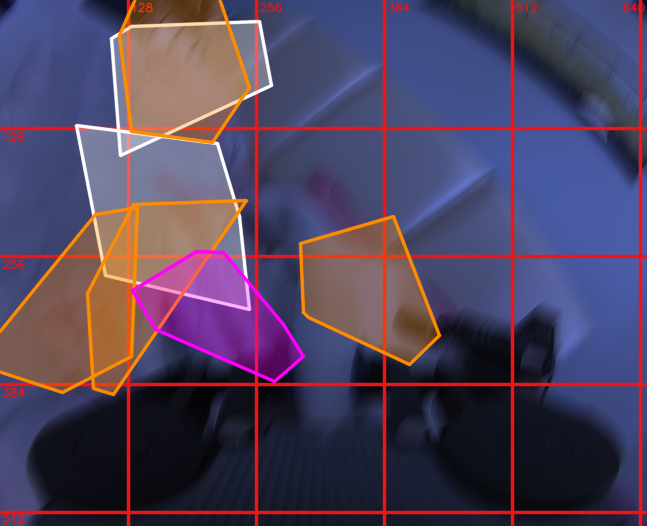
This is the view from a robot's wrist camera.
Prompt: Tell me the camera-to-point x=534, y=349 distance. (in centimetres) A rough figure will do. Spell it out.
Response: Twenty-seven centimetres

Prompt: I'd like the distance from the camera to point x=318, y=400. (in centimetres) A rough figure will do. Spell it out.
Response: Eleven centimetres

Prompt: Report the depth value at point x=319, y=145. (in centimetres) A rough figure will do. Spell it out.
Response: Eighty-four centimetres

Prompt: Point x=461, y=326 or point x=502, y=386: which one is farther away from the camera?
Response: Point x=461, y=326

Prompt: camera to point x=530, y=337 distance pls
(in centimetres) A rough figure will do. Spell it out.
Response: Twenty-eight centimetres

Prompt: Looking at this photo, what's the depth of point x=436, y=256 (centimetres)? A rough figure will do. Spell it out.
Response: Sixty-eight centimetres

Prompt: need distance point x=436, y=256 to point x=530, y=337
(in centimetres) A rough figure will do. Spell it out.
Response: Forty-one centimetres

